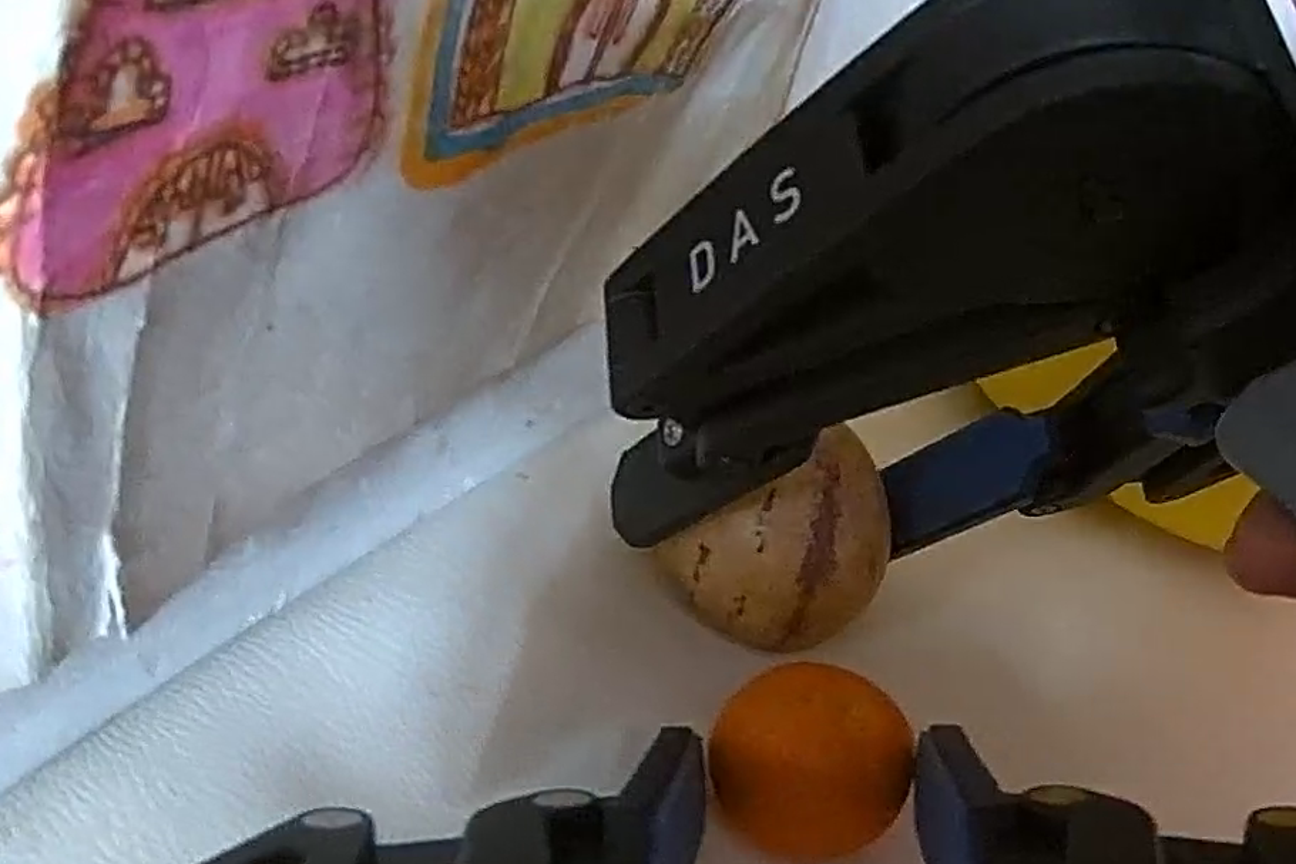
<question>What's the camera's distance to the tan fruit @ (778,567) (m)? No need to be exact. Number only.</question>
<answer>0.19</answer>
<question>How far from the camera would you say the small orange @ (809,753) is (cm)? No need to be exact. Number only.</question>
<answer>15</answer>
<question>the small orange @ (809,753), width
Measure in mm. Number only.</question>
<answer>31</answer>
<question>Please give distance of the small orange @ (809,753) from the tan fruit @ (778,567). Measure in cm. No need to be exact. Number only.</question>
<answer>5</answer>
